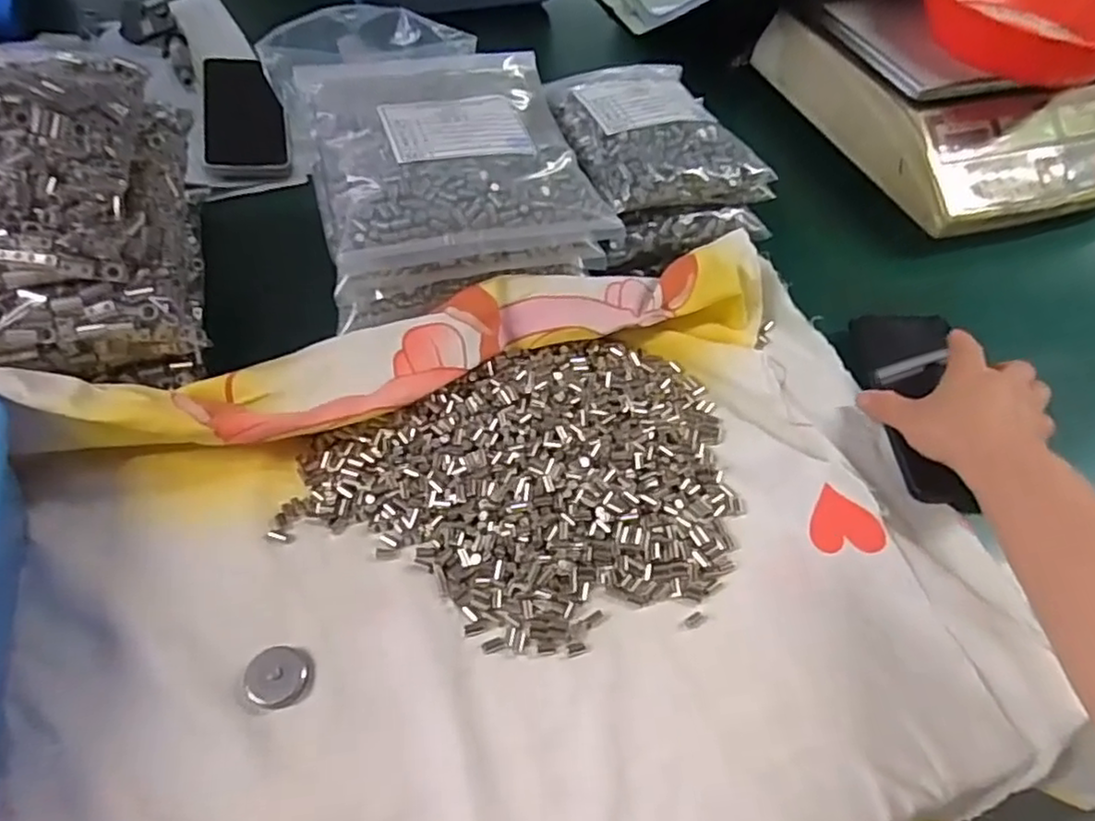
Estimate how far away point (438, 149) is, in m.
0.473
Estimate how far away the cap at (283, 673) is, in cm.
34.4
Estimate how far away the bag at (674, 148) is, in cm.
54.2
